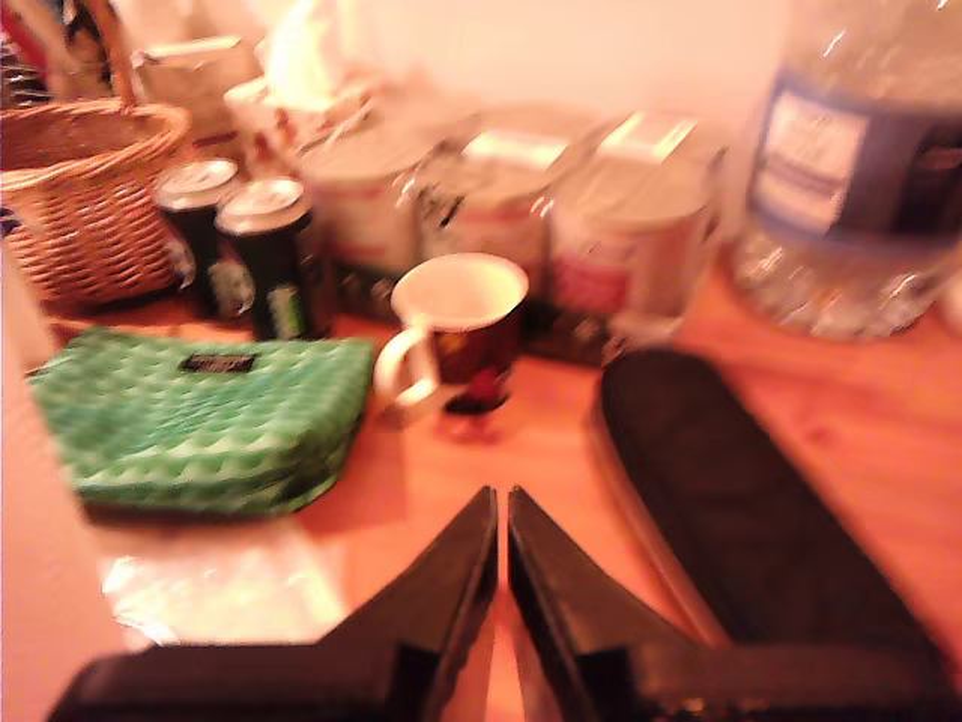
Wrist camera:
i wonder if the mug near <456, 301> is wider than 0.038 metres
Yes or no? yes
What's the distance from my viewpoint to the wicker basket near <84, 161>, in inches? approximately 19.6 inches
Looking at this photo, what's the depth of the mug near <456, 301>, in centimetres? approximately 45.4 centimetres
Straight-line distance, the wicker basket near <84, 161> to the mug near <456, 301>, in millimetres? approximately 296 millimetres
